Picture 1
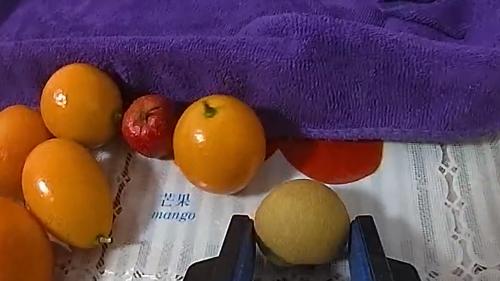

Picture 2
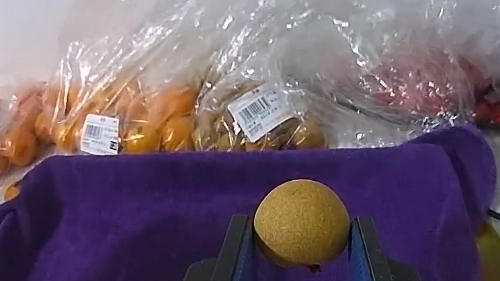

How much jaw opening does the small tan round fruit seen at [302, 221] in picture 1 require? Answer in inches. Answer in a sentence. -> The physical width of the small tan round fruit seen at [302, 221] in picture 1 comes out to 1.1 inches.
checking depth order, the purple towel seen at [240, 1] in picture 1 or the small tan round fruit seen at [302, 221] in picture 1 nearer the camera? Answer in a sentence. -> Of the purple towel seen at [240, 1] in picture 1 and the small tan round fruit seen at [302, 221] in picture 1, the camera is closer to the small tan round fruit.
